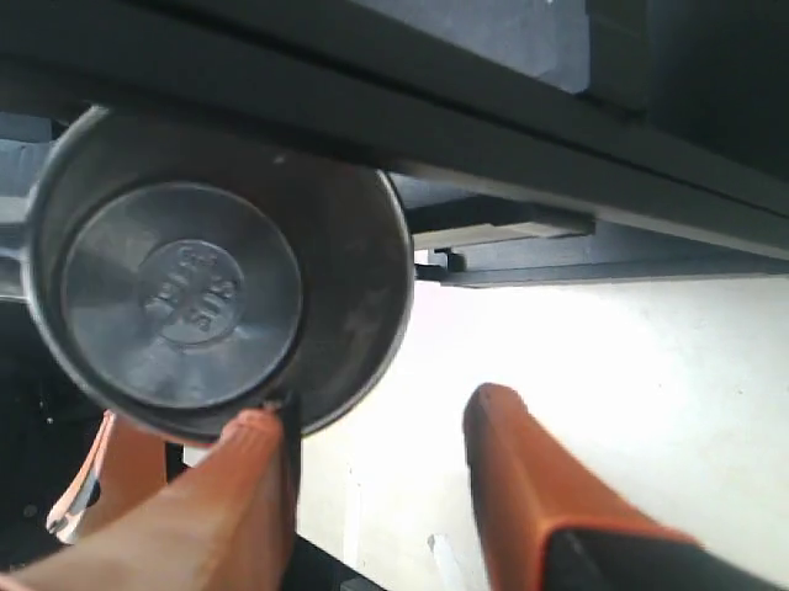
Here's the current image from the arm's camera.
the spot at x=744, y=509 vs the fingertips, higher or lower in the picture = lower
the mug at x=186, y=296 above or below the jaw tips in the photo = above
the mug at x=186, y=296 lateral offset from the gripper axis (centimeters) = left by 4.8
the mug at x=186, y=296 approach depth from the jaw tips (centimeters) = 3.2
